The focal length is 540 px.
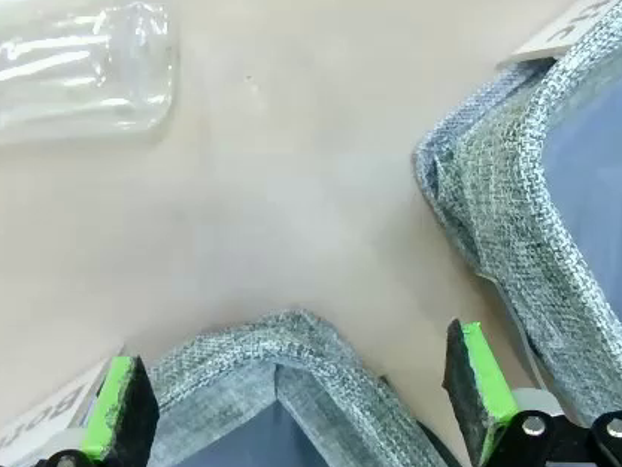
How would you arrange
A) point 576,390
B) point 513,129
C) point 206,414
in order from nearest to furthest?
point 513,129
point 576,390
point 206,414

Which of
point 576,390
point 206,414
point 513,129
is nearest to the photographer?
point 513,129

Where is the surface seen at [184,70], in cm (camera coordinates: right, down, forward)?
(-6.4, -8.3, 26.3)

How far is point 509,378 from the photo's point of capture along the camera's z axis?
0.24 meters

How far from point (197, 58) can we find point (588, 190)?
0.20 m

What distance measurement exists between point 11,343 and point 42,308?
3.1cm

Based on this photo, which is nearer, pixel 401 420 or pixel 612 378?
pixel 612 378

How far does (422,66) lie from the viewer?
252 mm

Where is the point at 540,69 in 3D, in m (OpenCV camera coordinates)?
(0.113, -0.078, 0.240)

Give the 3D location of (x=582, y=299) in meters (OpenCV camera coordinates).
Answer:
(0.074, 0.018, 0.135)

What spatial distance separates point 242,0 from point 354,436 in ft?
0.73

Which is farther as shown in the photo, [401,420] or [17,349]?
[17,349]

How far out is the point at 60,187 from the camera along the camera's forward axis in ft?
0.88

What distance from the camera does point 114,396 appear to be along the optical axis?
0.381ft

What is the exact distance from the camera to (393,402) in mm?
183

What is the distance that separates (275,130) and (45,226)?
0.13 m

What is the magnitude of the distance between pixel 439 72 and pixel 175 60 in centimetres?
13.5

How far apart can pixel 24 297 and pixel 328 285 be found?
16.5 cm

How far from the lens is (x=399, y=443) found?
17.5 cm

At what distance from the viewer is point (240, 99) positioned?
0.852 ft

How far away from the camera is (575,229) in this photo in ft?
0.77

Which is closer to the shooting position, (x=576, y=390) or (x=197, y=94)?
(x=576, y=390)

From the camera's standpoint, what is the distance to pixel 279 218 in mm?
255
